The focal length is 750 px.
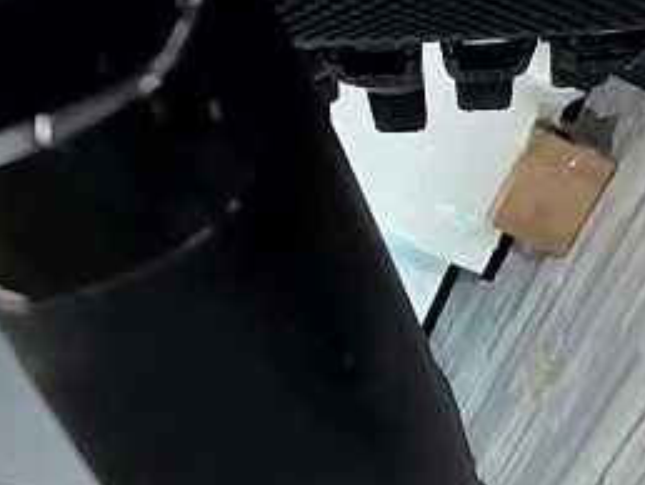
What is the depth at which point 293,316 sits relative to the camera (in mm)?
53

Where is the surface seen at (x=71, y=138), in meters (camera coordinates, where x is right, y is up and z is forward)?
(-0.014, 0.006, 0.045)

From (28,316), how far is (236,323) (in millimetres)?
13

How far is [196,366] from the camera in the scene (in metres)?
0.053

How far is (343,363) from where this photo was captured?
57mm

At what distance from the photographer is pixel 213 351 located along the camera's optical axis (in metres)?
0.052

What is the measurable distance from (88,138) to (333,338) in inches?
0.85

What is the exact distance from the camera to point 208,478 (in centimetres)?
5.9

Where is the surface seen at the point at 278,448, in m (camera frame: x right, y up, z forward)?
(-0.003, -0.016, 0.058)

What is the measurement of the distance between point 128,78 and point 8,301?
0.016m

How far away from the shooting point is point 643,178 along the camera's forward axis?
4.466ft

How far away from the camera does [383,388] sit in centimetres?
6.0

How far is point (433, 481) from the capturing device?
0.068 metres

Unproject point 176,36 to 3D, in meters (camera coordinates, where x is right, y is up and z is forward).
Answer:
(-0.009, 0.012, 0.048)

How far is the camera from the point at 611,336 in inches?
49.85
